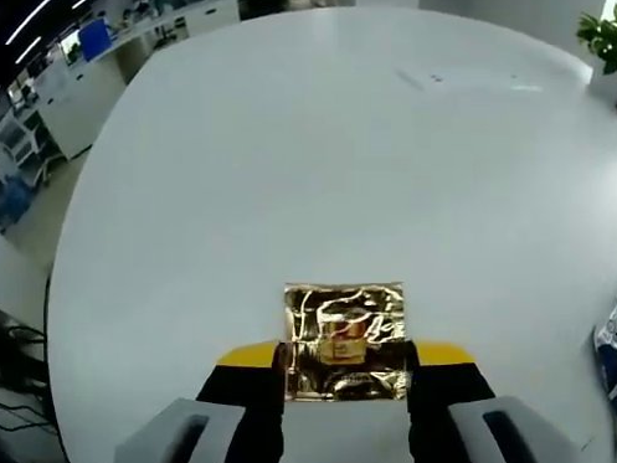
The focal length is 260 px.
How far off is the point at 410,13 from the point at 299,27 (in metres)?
0.41

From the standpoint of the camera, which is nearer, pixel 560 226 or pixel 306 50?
pixel 560 226

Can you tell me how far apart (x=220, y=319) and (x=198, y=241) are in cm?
5.8

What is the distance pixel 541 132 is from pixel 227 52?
50.9 cm

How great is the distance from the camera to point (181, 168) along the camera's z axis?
8.34 inches

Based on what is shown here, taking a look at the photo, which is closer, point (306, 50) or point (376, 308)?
point (376, 308)

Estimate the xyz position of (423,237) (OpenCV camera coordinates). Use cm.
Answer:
(7.2, 0.4, 15.3)

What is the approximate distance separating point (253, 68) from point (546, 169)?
1.257 feet

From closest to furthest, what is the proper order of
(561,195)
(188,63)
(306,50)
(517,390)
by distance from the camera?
(517,390) → (561,195) → (306,50) → (188,63)

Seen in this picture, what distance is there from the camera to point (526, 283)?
12.6cm

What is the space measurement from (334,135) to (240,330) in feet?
0.55

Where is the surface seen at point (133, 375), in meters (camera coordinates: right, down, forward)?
(-0.115, 0.090, 0.121)

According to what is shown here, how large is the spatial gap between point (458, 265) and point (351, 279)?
6.7cm

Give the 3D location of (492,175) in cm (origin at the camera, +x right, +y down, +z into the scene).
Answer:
(15.0, -4.7, 17.5)

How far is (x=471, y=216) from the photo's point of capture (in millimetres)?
157

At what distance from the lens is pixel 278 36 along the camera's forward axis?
405mm

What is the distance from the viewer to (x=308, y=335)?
0.422 feet

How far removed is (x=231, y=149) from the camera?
21.6 cm

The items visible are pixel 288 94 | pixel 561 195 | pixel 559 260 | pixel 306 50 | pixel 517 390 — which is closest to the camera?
pixel 517 390

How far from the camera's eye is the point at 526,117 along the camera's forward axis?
0.23 meters

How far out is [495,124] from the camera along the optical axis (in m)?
0.21

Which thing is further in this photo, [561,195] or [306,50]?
[306,50]

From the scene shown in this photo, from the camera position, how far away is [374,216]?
16.5 cm
